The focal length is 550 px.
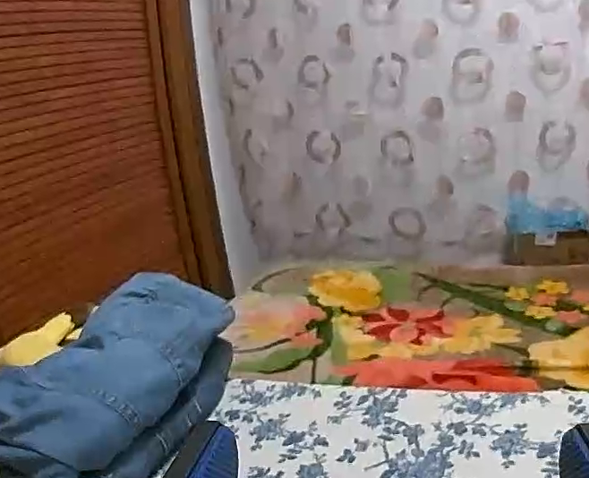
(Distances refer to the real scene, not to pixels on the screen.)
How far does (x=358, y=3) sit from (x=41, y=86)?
1.496m

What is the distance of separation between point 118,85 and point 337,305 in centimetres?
71.2

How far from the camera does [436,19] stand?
78.82 inches

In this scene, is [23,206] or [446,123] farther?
[446,123]

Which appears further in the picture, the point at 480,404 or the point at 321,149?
the point at 321,149

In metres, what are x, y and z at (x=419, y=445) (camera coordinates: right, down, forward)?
(0.105, 0.179, 0.456)

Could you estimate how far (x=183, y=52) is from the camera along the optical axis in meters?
1.362

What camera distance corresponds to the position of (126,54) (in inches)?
46.41

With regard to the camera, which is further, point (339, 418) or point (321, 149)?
point (321, 149)

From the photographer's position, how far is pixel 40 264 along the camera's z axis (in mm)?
969

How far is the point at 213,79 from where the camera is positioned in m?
2.405

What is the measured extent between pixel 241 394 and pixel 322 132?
1.841 meters

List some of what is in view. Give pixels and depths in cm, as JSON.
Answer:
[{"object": "colourful flower blanket", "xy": [492, 331], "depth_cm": 109.3}]

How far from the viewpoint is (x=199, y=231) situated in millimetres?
1429

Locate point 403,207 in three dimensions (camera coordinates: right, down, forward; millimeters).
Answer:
(441, -132, 2267)

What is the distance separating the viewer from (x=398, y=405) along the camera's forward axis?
0.522 m

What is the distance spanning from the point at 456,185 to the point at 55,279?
5.307ft

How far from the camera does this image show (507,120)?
2004mm
